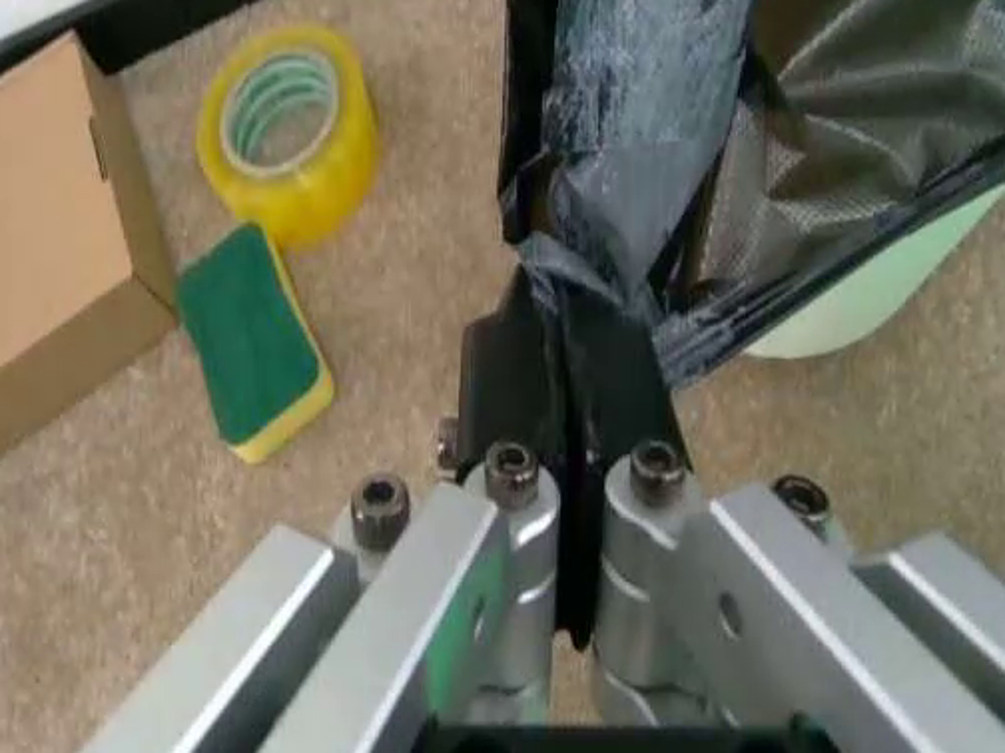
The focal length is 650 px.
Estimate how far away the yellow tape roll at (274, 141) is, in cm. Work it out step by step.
Physical size ≈ 12.2 cm
Edge pixels: (199, 161), (373, 115)
Apparent size = √((373 - 199)² + (161 - 115)²) = 180 px
Depth = focal length × physical size / apparent size = 650 × 12.2 / 180 = 44.1 cm
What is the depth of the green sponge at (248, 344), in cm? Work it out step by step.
Physical size ≈ 6.8 cm
Edge pixels: (202, 364), (304, 321)
Apparent size = √((304 - 202)² + (364 - 321)²) = 111 px
Depth = focal length × physical size / apparent size = 650 × 6.8 / 111 = 39.8 cm
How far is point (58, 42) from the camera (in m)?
0.479
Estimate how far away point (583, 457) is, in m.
0.099
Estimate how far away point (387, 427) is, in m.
0.399
